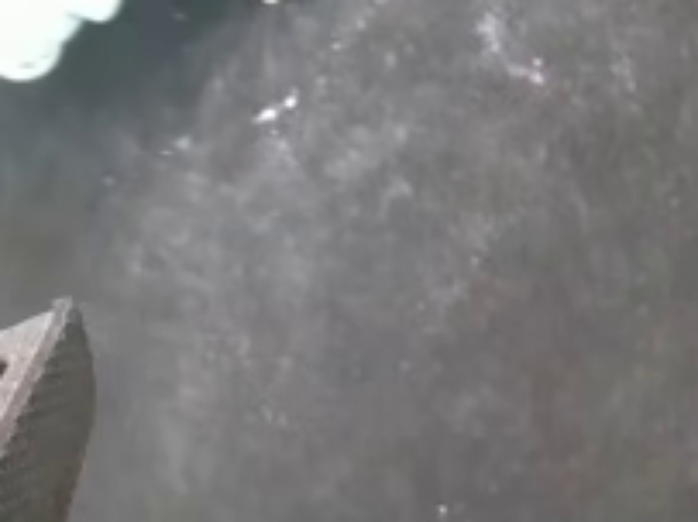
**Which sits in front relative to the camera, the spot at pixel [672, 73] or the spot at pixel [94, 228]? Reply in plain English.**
Looking at the spot at pixel [672, 73] and the spot at pixel [94, 228], the camera sits closer to the spot at pixel [672, 73].

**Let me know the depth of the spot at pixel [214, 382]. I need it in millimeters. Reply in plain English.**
The spot at pixel [214, 382] appears at a camera distance of 254mm.

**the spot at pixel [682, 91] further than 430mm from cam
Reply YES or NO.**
NO

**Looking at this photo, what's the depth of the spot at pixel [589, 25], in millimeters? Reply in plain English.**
The depth at the spot at pixel [589, 25] is 236mm.

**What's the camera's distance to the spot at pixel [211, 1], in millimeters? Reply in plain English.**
The camera is separated from the spot at pixel [211, 1] by 283mm.

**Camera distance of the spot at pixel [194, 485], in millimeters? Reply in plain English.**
The estimated depth of the spot at pixel [194, 485] from the camera is 249mm.

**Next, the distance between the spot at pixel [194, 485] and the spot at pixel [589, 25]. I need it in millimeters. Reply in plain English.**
The vector from the spot at pixel [194, 485] to the spot at pixel [589, 25] has a length of 131mm.

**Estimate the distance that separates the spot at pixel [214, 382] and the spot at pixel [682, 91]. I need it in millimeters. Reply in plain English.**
Between the spot at pixel [214, 382] and the spot at pixel [682, 91], the distance is 118mm.

